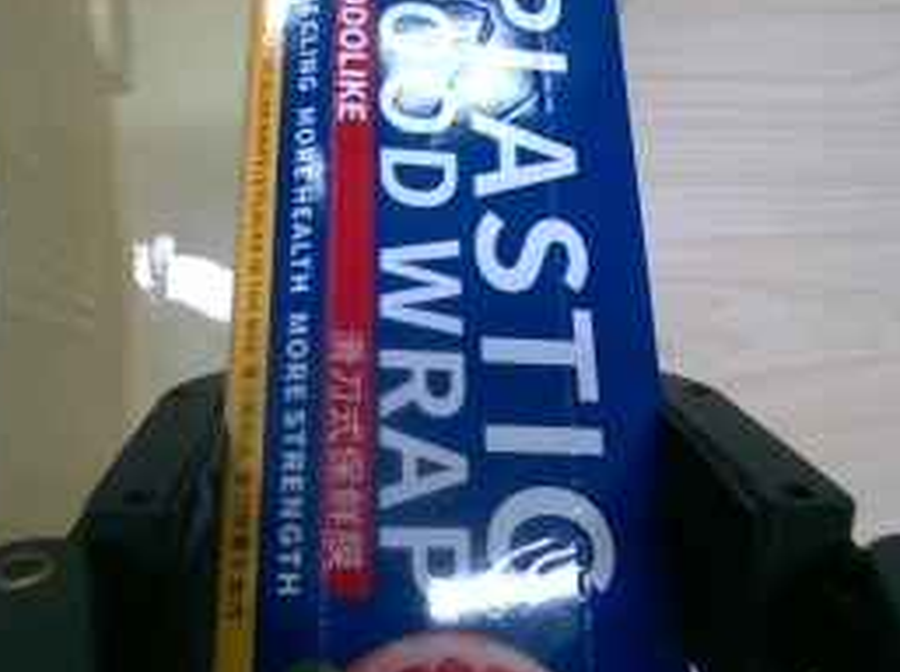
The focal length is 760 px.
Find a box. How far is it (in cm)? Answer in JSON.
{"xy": [450, 663], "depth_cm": 8.1}
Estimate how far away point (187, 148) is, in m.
0.34
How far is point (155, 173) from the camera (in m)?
0.34
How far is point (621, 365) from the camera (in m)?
0.10
